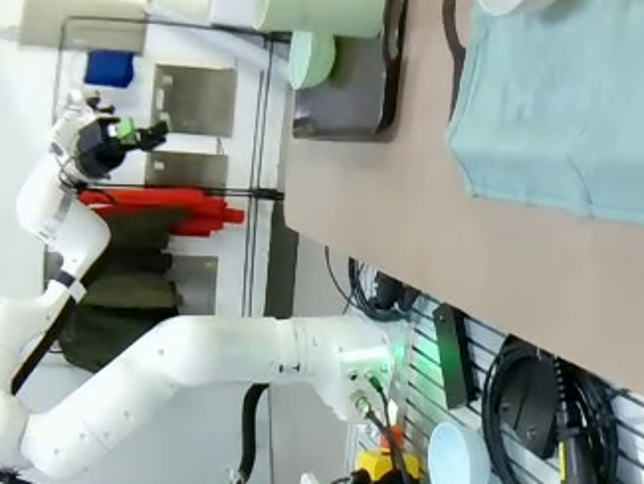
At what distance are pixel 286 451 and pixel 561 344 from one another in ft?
13.126

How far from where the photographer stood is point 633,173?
0.457 metres

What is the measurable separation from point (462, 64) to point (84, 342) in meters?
4.114

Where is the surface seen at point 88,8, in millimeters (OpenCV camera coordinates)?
(-1502, -1461, 4240)

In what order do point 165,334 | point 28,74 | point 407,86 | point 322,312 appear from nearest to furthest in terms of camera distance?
point 407,86, point 165,334, point 322,312, point 28,74

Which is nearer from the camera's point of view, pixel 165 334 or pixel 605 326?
pixel 605 326

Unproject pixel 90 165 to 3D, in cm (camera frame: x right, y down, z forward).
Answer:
(-40.2, -13.4, 119.9)

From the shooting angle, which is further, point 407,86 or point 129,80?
point 129,80

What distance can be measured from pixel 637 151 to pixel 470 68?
0.256m

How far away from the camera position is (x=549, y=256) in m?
0.570

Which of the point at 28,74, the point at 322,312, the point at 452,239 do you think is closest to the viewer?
the point at 452,239

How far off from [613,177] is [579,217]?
66 mm

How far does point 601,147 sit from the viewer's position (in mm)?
480

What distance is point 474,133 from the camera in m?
0.650

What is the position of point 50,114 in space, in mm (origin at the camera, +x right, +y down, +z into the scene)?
(-1726, -812, 4298)

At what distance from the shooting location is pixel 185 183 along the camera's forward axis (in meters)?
4.572

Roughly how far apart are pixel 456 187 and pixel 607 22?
0.262 metres

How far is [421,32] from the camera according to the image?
81.0 centimetres

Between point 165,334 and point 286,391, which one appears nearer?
point 165,334

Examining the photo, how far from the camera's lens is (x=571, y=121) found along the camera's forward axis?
20.82 inches

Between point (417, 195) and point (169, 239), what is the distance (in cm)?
389.7

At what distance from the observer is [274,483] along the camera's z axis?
4.569 m

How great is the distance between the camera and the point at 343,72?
3.415ft
